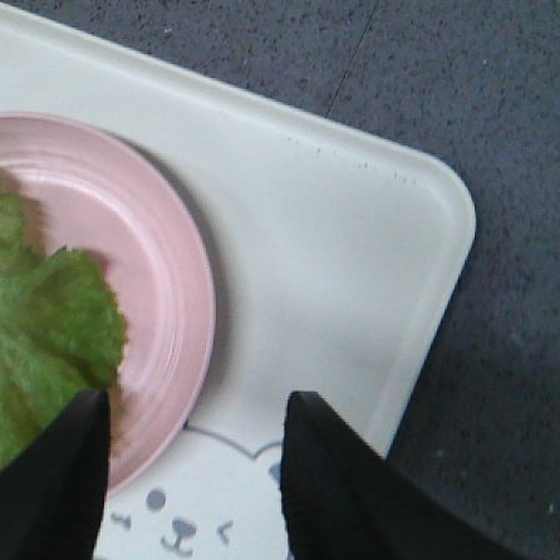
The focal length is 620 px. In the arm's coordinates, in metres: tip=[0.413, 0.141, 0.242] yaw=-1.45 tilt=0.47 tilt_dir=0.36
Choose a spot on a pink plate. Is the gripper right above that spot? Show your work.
Pink plate: at (101, 201)
Where the gripper would land: (235, 376)
Offset right in the picture ~ -0.068 m
Offset up in the picture ~ 0.087 m
Picture right, in the arm's axes = (cos(yaw), sin(yaw)) = (cos(-1.45), sin(-1.45)) = (0.121, -0.993)
Picture up, in the arm's axes = (-sin(yaw), cos(yaw)) = (0.993, 0.121)
Move = offset right * picture right + offset up * picture up = -0.068 * (0.121, -0.993) + 0.087 * (0.993, 0.121) = (0.078, 0.078) m
Goal = tip + move = (0.413, 0.141) + (0.078, 0.078) = (0.491, 0.219) m
Length of the move = sqrt(0.078**2 + 0.078**2) = 0.110 m
Lined up (within 0.02 m)? 0.110 >= 0.02, so no
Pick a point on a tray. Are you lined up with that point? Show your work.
Tray: at (338, 229)
Where the gripper would land: (235, 376)
Offset right in the picture ~ 0.049 m
Offset up in the picture ~ 0.073 m
Picture right, in the arm's axes = (cos(yaw), sin(yaw)) = (cos(-1.45), sin(-1.45)) = (0.121, -0.993)
Picture up, in the arm's axes = (-sin(yaw), cos(yaw)) = (0.993, 0.121)
Move = offset right * picture right + offset up * picture up = 0.049 * (0.121, -0.993) + 0.073 * (0.993, 0.121) = (0.078, -0.040) m
Goal = tip + move = (0.413, 0.141) + (0.078, -0.040) = (0.491, 0.101) m
Length of the move = sqrt(0.078**2 + (-0.040)**2) = 0.088 m
Lined up (within 0.02 m)? 0.088 >= 0.02, so no
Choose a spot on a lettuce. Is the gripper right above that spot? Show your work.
Lettuce: at (16, 329)
Where the gripper would land: (235, 376)
Offset right in the picture ~ -0.099 m
Offset up in the picture ~ 0.021 m
Picture right, in the arm's axes = (cos(yaw), sin(yaw)) = (cos(-1.45), sin(-1.45)) = (0.121, -0.993)
Picture up, in the arm's axes = (-sin(yaw), cos(yaw)) = (0.993, 0.121)
Move = offset right * picture right + offset up * picture up = -0.099 * (0.121, -0.993) + 0.021 * (0.993, 0.121) = (0.009, 0.101) m
Goal = tip + move = (0.413, 0.141) + (0.009, 0.101) = (0.422, 0.242) m
Length of the move = sqrt(0.009**2 + 0.101**2) = 0.101 m
Lined up (within 0.02 m)? 0.101 >= 0.02, so no
